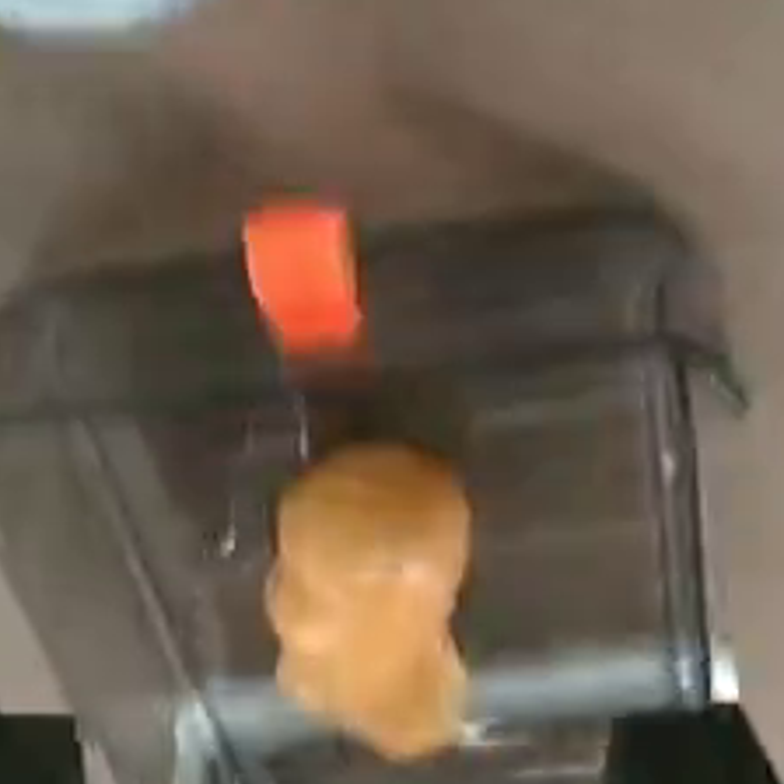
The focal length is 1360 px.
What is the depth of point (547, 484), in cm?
27.3
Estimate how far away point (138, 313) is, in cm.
25.0
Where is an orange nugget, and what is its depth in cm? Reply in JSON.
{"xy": [369, 582], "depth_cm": 23.7}
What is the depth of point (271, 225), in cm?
20.8
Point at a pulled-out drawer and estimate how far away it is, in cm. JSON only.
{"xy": [565, 509], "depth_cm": 27.7}
